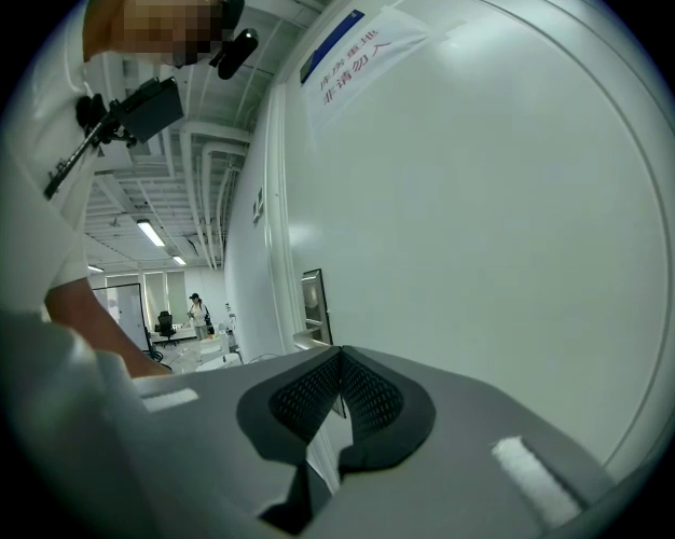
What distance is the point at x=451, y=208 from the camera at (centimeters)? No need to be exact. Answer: 13cm
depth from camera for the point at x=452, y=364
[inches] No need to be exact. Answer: 5in
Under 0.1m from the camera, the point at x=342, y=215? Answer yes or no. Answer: No
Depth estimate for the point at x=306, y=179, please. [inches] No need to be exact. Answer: 13in
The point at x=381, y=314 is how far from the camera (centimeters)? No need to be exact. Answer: 20cm
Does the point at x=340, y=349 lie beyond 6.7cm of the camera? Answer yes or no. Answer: Yes
